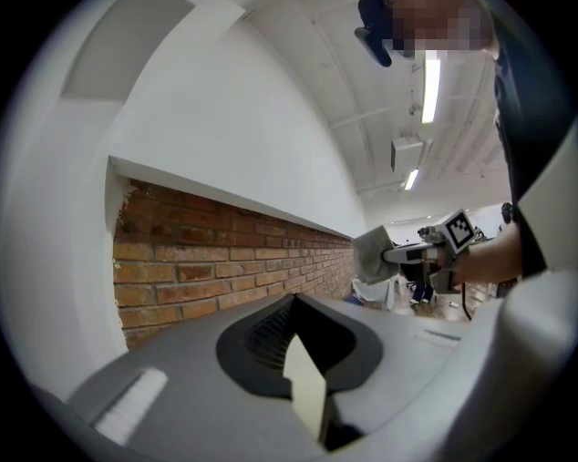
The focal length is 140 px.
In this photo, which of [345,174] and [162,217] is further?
[345,174]

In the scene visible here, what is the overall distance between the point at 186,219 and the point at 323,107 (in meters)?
2.132

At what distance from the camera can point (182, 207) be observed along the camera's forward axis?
36.1 centimetres

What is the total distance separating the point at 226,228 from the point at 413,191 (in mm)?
5709

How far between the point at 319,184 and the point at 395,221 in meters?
4.632

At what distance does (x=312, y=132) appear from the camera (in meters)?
1.024

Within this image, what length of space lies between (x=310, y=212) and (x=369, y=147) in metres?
2.824

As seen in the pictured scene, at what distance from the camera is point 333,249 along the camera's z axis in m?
1.443

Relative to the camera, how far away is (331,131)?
1.835 m

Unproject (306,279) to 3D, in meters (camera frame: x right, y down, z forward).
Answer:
(0.121, 0.330, 0.905)

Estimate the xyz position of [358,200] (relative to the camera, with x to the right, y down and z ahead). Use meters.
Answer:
(1.904, -0.848, 3.475)

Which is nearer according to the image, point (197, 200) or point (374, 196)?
point (197, 200)

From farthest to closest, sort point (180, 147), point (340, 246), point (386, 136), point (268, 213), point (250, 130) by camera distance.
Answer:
point (386, 136) > point (340, 246) > point (268, 213) > point (250, 130) > point (180, 147)

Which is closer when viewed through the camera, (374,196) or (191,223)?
(191,223)

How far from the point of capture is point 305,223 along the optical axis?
797mm

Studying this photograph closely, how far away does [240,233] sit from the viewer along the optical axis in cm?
53.1

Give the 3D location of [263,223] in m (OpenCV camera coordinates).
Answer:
(-0.123, -0.035, 0.642)

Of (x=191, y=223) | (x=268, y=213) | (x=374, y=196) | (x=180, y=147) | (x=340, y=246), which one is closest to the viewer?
(x=180, y=147)

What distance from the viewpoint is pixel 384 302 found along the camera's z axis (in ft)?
5.594

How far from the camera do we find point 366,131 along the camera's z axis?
6.525 ft

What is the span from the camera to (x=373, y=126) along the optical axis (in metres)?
1.835

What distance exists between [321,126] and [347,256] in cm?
181.7

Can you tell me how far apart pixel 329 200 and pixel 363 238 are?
85.9 cm
